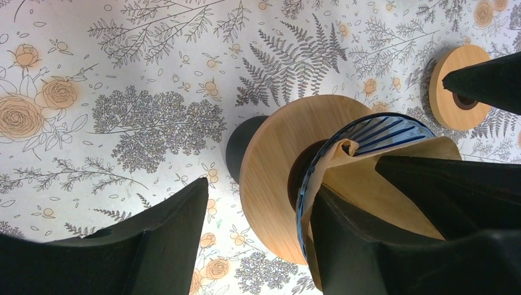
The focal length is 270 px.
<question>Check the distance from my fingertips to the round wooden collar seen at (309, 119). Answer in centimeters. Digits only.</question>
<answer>5.5</answer>
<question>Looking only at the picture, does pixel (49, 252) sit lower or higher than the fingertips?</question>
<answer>lower</answer>
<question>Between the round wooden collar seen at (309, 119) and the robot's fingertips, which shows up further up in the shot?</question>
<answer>the round wooden collar seen at (309, 119)</answer>
